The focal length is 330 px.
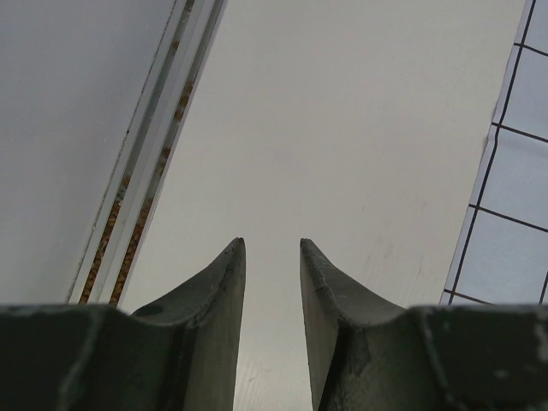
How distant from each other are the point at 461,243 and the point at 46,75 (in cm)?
41.1

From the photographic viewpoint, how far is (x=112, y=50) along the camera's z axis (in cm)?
32.0

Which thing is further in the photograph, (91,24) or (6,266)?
(91,24)

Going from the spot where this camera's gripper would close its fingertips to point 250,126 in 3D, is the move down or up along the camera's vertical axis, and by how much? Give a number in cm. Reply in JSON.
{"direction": "up", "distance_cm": 9.2}

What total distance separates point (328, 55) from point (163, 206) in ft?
0.680

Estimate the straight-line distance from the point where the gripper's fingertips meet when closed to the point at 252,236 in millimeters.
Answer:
152

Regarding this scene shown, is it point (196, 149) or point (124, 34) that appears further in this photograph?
point (124, 34)

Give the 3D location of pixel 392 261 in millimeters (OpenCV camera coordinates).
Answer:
(106, 50, 303)

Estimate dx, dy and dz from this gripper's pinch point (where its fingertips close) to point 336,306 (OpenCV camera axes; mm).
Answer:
(16, 4, -74)

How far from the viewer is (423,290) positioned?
0.990 feet

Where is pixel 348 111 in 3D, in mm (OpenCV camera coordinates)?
(66, -87, 308)

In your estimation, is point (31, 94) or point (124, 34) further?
point (124, 34)

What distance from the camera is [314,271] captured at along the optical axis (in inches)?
4.11

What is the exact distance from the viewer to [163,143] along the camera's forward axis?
32.4cm

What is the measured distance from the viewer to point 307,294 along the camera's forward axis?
109mm

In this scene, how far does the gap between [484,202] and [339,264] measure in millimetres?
148

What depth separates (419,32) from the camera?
31.5cm

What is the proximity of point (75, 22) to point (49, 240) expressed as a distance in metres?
0.205

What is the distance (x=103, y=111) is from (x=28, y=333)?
0.331m

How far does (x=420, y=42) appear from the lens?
31.4 cm

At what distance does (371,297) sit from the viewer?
0.084 meters

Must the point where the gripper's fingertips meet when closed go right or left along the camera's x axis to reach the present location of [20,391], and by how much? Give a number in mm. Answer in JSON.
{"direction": "left", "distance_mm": 21}

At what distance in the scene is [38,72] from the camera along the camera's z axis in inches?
11.80

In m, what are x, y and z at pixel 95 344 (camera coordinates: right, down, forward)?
(-0.018, 0.014, 0.032)

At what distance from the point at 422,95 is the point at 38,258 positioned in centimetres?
38.4
